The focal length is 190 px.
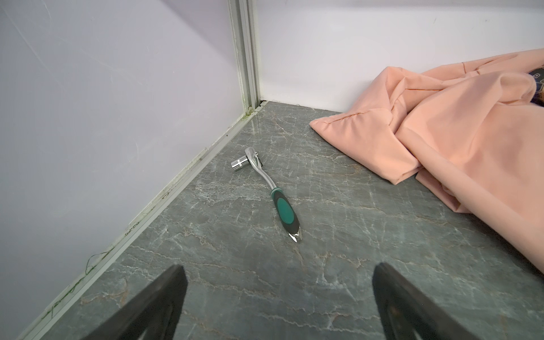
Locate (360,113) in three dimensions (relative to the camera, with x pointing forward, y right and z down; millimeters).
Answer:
(272, 121, -73)

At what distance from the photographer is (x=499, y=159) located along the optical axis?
0.673 ft

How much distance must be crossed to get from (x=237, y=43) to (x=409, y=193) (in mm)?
407

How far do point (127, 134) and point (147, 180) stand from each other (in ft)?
0.224

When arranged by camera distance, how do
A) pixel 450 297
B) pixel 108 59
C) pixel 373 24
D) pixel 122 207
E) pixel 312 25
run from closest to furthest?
pixel 450 297 < pixel 108 59 < pixel 122 207 < pixel 373 24 < pixel 312 25

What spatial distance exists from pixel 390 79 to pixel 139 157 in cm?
39.1

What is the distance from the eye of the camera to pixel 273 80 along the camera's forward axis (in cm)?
45.7

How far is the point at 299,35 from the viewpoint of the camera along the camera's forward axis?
1.255ft

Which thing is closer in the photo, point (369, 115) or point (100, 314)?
point (100, 314)

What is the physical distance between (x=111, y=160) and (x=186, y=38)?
202mm

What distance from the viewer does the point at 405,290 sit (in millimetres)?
73

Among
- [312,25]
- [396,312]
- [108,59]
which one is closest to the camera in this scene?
[396,312]

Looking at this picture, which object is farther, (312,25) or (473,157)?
(312,25)

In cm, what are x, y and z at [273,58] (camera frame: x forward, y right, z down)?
(42.8, -0.5, -22.9)

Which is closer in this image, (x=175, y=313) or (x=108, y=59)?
(x=175, y=313)

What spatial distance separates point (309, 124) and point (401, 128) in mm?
152

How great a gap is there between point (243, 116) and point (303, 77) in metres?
0.166

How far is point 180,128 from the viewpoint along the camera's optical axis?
32.0cm

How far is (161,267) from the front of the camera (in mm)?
198

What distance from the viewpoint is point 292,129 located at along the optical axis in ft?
1.207

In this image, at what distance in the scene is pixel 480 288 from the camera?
0.169 m

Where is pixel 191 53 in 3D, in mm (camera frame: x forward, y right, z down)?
(314, -137, -176)

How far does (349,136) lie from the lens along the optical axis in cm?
28.4
